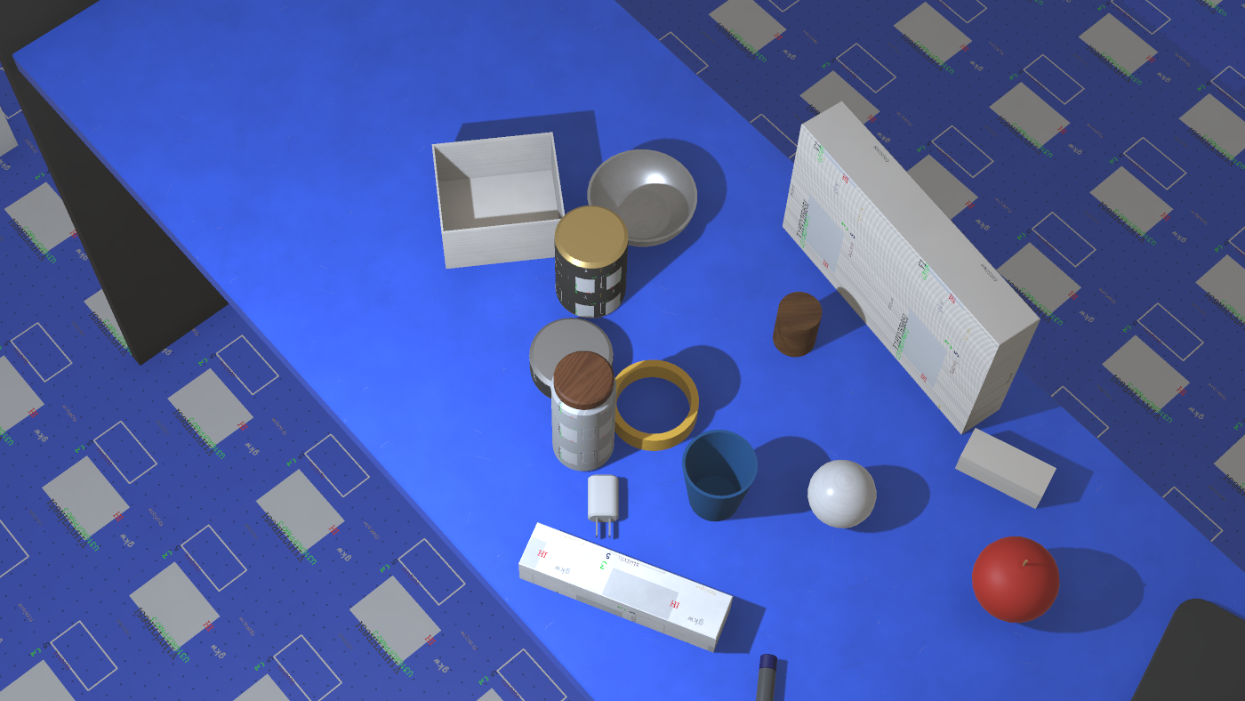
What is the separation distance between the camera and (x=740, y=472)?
5.987 ft

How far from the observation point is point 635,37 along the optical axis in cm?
211.5

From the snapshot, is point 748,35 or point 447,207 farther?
point 748,35

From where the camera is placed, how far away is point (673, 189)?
78.88 inches

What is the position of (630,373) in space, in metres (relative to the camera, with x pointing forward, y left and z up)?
(1.886, -0.009, -0.023)

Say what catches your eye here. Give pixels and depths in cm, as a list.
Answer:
- cup (718, 473): 185.2 cm
- cylinder (797, 324): 187.7 cm

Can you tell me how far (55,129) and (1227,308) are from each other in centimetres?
171.6

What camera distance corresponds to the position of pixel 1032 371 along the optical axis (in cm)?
276.2

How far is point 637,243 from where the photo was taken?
194.3cm

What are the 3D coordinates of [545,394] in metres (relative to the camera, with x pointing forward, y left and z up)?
(1.891, 0.078, -0.045)

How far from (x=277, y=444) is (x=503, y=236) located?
87.9 cm

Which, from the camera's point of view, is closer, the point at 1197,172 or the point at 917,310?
the point at 917,310

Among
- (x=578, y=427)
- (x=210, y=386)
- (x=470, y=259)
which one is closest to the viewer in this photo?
(x=578, y=427)

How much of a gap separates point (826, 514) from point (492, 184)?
525mm

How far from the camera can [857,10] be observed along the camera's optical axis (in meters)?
3.07

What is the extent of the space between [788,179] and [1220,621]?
2.109ft

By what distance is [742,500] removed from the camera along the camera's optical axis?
6.063ft

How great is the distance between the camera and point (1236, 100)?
3.00 m
